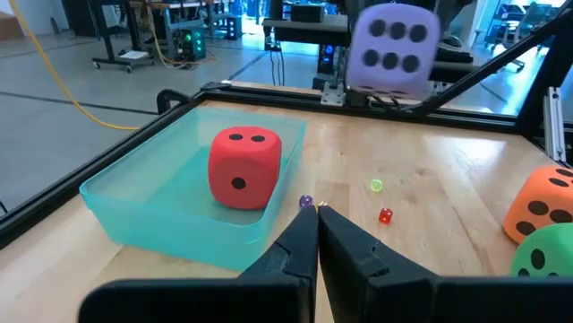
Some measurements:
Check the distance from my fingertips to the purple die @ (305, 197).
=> 10.5 inches
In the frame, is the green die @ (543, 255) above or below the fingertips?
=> Below
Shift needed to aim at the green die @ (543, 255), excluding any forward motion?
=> Right by 8.1 inches / down by 3.9 inches
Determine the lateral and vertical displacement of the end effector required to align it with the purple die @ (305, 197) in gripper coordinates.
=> Right by 0.4 inches / down by 4.4 inches
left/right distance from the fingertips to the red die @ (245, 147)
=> Left by 2.3 inches
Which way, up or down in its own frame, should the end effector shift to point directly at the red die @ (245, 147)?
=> Down
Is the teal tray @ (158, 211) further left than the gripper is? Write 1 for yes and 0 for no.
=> 1
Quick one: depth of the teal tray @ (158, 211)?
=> 10.5 inches
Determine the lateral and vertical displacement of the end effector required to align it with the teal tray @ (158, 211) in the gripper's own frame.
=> Left by 5.2 inches / down by 3.0 inches
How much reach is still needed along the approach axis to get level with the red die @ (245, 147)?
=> 8.4 inches
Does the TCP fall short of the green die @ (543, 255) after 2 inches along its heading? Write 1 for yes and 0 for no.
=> 1
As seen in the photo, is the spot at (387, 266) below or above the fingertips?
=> Below
